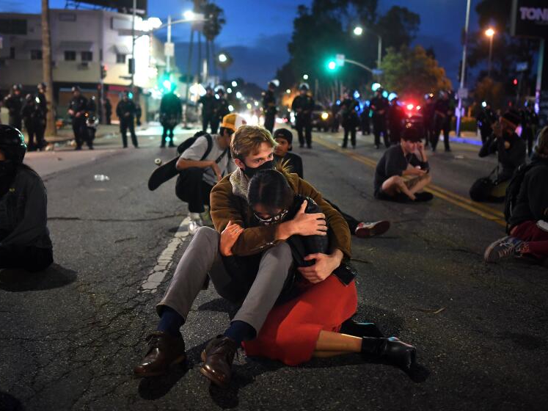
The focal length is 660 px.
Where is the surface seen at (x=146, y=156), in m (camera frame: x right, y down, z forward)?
(-3.60, -1.38, 18.55)

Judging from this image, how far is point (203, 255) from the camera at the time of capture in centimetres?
369

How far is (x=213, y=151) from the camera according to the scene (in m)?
7.37

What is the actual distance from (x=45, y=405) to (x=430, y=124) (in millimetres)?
21174

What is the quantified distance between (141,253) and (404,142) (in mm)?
4750

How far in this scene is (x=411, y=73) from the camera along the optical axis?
224 feet

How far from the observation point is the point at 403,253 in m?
6.47

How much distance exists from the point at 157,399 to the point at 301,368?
80 centimetres

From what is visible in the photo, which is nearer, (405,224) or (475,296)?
(475,296)

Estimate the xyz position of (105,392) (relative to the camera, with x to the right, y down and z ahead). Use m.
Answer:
(-0.84, 0.93, 3.26)

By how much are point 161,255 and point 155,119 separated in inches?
2305

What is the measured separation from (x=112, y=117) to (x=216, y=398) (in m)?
58.8

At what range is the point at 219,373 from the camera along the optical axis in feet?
10.4

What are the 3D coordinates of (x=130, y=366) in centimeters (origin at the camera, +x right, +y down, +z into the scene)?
(-78, 88, 359)

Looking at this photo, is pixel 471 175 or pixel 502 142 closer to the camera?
pixel 502 142

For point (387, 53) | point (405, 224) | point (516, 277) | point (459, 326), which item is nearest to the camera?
point (459, 326)

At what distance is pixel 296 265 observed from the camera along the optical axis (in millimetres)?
3768

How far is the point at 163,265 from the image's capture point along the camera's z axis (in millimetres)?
5909

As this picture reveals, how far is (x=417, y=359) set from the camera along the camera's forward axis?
12.1 feet

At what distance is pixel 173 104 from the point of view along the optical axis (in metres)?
21.2

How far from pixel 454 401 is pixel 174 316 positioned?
148cm

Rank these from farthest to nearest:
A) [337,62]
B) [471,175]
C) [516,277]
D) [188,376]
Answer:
[337,62] → [471,175] → [516,277] → [188,376]

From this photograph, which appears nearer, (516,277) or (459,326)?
(459,326)
